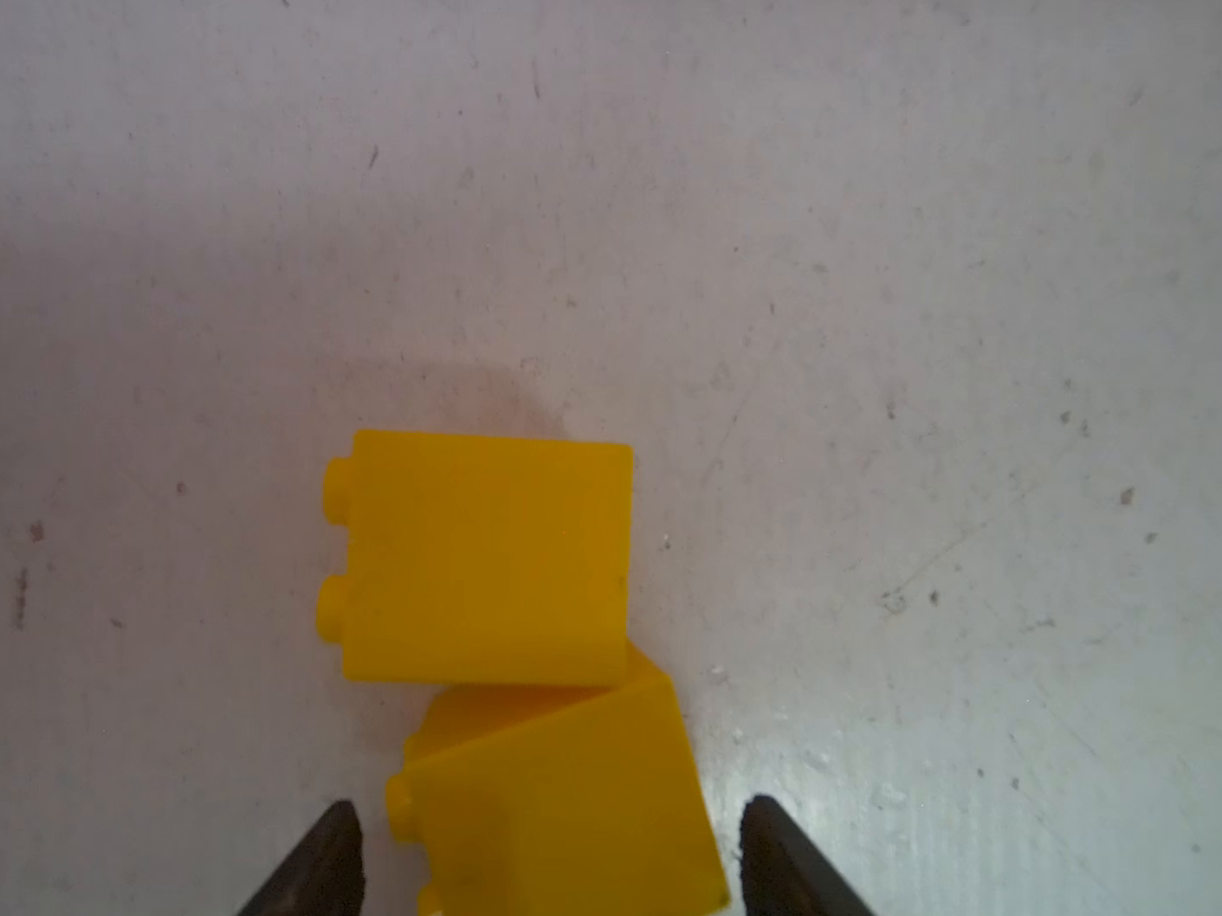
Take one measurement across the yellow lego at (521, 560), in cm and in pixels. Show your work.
True size ≈ 3.9 cm
Edges: (347, 554), (628, 564)
Size in pixels = √((628 − 347)² + (564 − 554)²) = 281 px
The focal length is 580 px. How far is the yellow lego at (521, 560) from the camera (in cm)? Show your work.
Distance from the camera = focal length × true size / size in pixels = 580 × 3.9 / 281 = 8.0 cm
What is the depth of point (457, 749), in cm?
8.1
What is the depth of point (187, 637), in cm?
10.5
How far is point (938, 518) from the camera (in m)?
0.115
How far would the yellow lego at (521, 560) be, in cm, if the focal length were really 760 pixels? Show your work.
Distance from the camera = focal length × true size / size in pixels = 760 × 3.9 / 281 = 10.5 cm
